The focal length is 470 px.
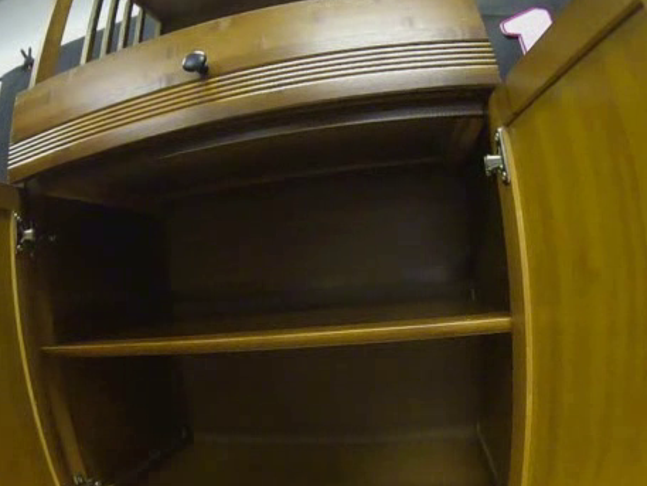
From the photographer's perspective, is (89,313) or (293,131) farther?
(89,313)

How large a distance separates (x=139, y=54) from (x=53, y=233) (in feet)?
0.945

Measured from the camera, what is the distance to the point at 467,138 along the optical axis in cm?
52.0

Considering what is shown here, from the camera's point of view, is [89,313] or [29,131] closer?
[29,131]

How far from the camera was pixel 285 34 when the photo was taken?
1.427 feet

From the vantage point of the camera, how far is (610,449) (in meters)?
0.191

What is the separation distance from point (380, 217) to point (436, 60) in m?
0.402

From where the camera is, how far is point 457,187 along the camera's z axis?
74.5 cm

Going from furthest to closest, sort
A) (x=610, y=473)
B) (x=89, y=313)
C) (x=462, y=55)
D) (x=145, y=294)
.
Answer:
(x=145, y=294) → (x=89, y=313) → (x=462, y=55) → (x=610, y=473)

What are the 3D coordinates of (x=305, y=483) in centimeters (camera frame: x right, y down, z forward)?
(-2.5, 39.2, 57.1)

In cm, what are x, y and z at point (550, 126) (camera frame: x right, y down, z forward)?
(15.0, -9.4, 27.0)

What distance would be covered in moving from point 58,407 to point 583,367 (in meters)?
0.578

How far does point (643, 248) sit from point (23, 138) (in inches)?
24.87

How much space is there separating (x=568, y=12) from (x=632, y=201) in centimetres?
12.6

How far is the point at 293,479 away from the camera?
589 mm

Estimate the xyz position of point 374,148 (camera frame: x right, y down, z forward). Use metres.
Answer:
(0.066, -0.142, 0.580)

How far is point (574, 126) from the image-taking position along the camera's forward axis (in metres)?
0.234

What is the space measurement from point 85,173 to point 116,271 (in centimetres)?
24.8

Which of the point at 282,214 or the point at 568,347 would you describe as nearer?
the point at 568,347

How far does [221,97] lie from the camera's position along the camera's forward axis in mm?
438

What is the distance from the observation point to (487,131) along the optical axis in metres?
0.414

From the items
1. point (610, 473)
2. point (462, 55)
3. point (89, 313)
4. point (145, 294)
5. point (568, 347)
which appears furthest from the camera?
point (145, 294)

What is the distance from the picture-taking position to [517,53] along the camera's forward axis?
874mm
